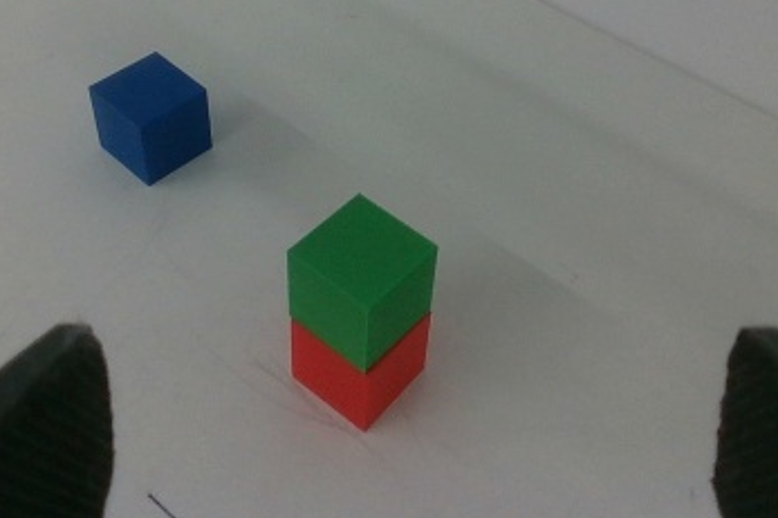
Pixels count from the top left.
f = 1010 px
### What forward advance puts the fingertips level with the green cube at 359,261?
12.2 in

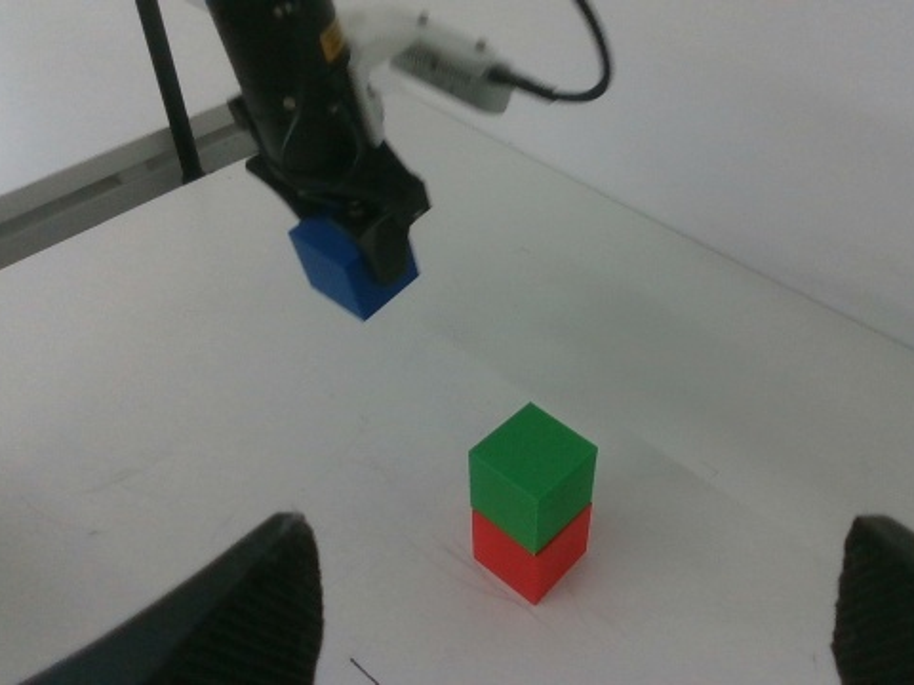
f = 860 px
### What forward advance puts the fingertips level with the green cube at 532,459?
12.1 in

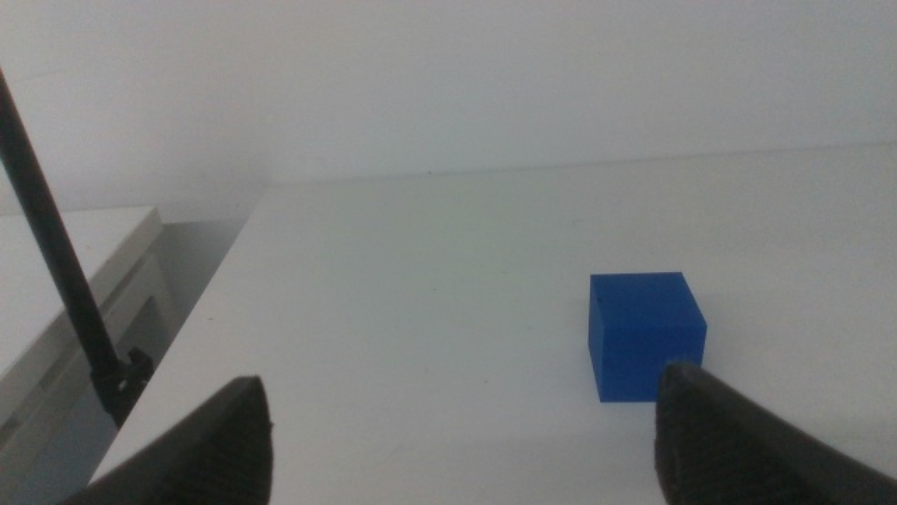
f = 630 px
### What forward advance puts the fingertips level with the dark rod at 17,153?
10.9 in

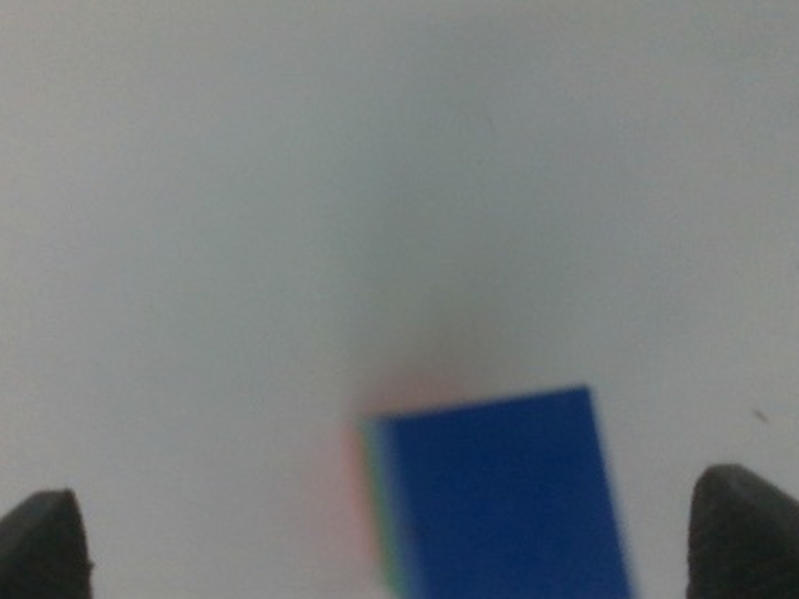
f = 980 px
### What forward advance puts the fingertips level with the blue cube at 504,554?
4.4 in

